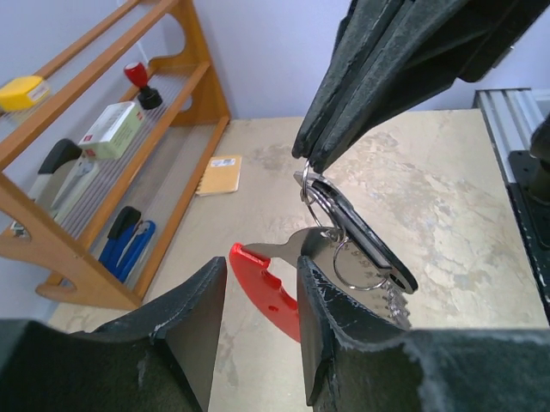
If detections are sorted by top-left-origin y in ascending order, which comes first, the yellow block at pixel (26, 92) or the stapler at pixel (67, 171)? the yellow block
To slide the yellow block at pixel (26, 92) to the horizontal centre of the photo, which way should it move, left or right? right
